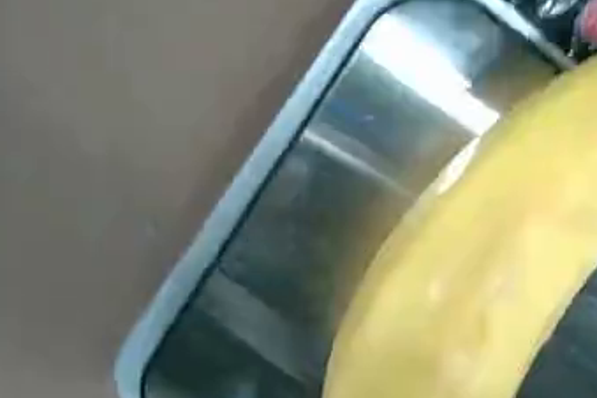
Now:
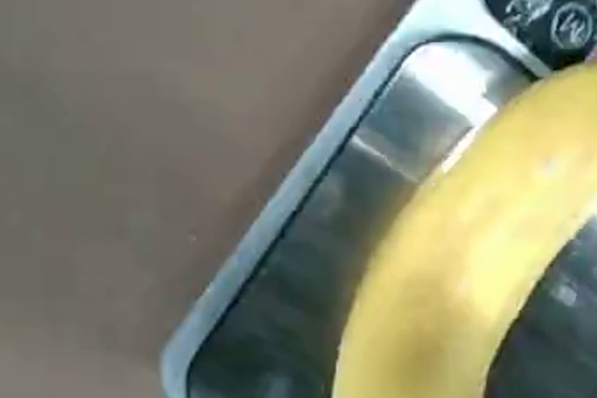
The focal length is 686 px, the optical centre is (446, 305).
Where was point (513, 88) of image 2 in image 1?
[497, 53]
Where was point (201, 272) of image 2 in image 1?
[155, 266]
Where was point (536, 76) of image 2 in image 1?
[526, 37]
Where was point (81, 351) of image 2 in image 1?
[23, 357]
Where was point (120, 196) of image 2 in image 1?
[60, 183]
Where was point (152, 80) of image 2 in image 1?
[91, 51]
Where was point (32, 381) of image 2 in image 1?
out of view
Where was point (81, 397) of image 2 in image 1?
out of view
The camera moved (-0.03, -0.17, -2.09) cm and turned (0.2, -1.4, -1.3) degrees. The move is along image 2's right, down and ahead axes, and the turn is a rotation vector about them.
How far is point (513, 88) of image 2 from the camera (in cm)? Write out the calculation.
In image 1: (497, 53)
Lens distortion: small
With the camera's turn undone = (497, 53) rotated by (-0.2, 1.4, 1.3) degrees = (520, 57)
Parallax in y = 57 − 88 = -31 px
Pixels from centre = 57 − 305 = -248 px
Depth = (focal length × move down − pixels from centre × move ahead) / parallax = (686 × (-0.17) − (-248) × (-2.09)) / (-31) = (-116.62 − 518.32) / (-31) = -634.94 / (-31) = 20.5 cm
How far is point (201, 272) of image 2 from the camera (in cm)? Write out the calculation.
In image 1: (155, 266)
Lens distortion: small
With the camera's turn undone = (155, 266) rotated by (-0.2, 1.4, 1.3) degrees = (176, 262)
Parallax in x = 176 − 201 = -25 px
Pixels from centre = 176 − 446 = -270 px
Depth = (focal length × move right − pixels from centre × move ahead) / parallax = (686 × (-0.03) − (-270) × (-2.09)) / (-25) = (-20.58 − 564.3) / (-25) = -584.88 / (-25) = 23.4 cm
